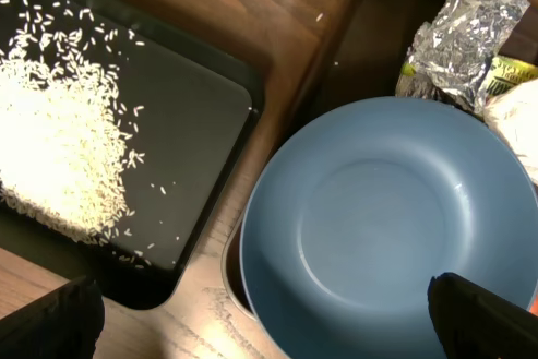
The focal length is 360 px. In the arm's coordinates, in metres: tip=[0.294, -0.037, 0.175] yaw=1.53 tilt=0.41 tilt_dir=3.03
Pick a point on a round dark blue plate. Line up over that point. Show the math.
Round dark blue plate: at (393, 202)
Where the gripper would land: (256, 210)
Gap right in the picture ≈ 0.108 m
Gap up in the picture ≈ 0.000 m
Picture right, in the arm's axes = (cos(yaw), sin(yaw)) = (cos(1.53), sin(1.53)) = (0.041, 0.999)
Picture up, in the arm's axes = (-sin(yaw), cos(yaw)) = (-0.999, 0.041)
Move = gap right * picture right + gap up * picture up = 0.108 * (0.041, 0.999) + 0.000 * (-0.999, 0.041) = (0.004, 0.108) m
Goal = tip + move = (0.294, -0.037) + (0.004, 0.108) = (0.298, 0.071) m
Length of the move = sqrt(0.004^2 + 0.108^2) = 0.108 m
Lined up to begin with (within 0.02 m)? 0.108 >= 0.02, so no
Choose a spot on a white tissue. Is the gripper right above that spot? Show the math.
White tissue: at (524, 112)
Where the gripper would land: (256, 210)
Gap right in the picture ≈ 0.186 m
Gap up in the picture ≈ 0.068 m
Picture right, in the arm's axes = (cos(yaw), sin(yaw)) = (cos(1.53), sin(1.53)) = (0.041, 0.999)
Picture up, in the arm's axes = (-sin(yaw), cos(yaw)) = (-0.999, 0.041)
Move = gap right * picture right + gap up * picture up = 0.186 * (0.041, 0.999) + 0.068 * (-0.999, 0.041) = (-0.060, 0.189) m
Goal = tip + move = (0.294, -0.037) + (-0.060, 0.189) = (0.234, 0.152) m
Length of the move = sqrt((-0.060)^2 + 0.189^2) = 0.198 m
Lined up (within 0.02 m)? 0.198 >= 0.02, so no
